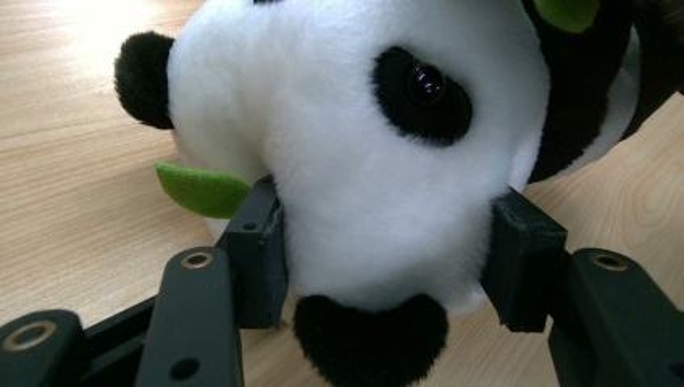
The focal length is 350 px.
- For this image, determine the depth of the plush panda at (355, 145). (Unit: cm) Just the number.
= 8.1
- Give me the depth of the spot at pixel (21, 26). (Unit: cm) Just the number.
= 17.2
- Estimate how far the spot at pixel (21, 26) lies from the plush panda at (355, 145) in the physical scene. (Unit: cm) Just the number.
= 19.8
- what is distance of the spot at pixel (121, 133) to the camera
(Unit: cm) Just the number.
= 15.6
- Let me know the depth of the spot at pixel (300, 23). (Unit: cm) Just the number.
= 8.3
- The spot at pixel (33, 178): more than 30 centimeters from the lens or not?
= nope
